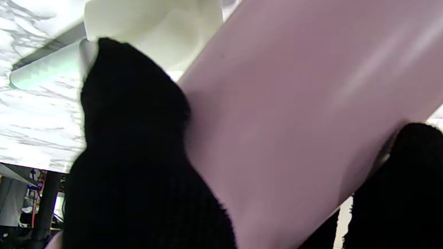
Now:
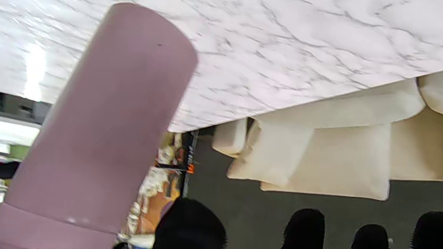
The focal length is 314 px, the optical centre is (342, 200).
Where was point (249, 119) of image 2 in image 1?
hidden
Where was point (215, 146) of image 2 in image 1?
hidden
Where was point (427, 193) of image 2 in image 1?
out of view
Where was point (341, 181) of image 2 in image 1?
out of view
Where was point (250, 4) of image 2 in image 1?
hidden
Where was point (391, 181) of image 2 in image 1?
out of view
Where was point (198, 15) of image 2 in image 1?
hidden
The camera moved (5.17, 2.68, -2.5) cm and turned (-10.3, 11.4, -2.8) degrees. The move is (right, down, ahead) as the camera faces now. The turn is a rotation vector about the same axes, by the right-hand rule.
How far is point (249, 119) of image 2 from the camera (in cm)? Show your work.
Same point in image 1: hidden, so can't triangulate
Depth by eye ≈ 78.1 cm
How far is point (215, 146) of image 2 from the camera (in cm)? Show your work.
Same point in image 1: hidden, so can't triangulate
Depth by eye ≈ 84.8 cm
